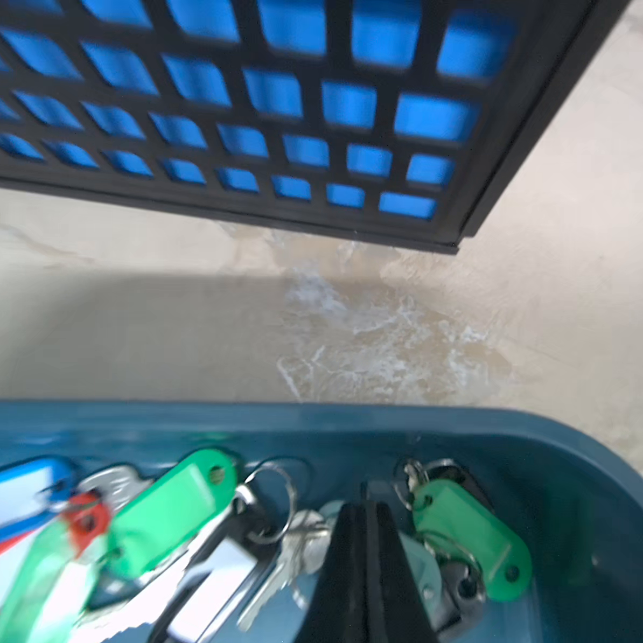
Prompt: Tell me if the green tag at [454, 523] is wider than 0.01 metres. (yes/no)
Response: yes

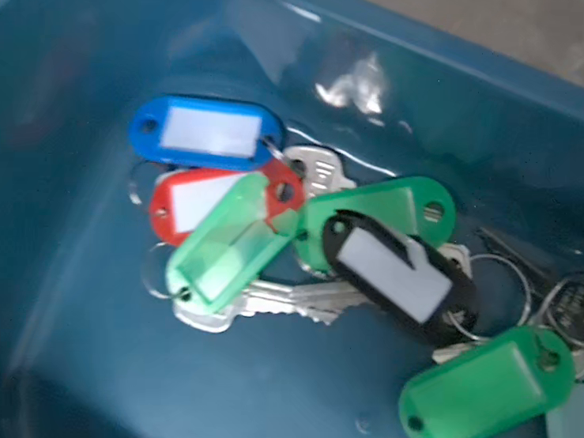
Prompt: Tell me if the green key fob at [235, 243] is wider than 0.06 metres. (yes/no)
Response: no

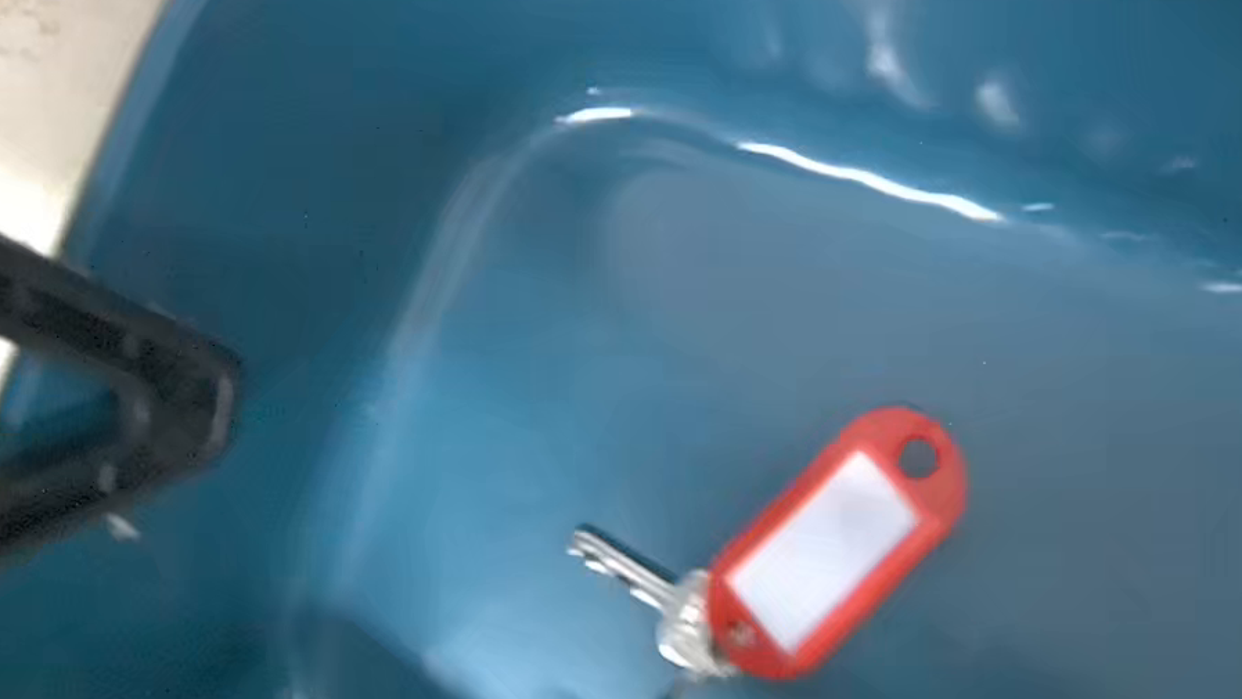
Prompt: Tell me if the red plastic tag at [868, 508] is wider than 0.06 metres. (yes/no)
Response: no

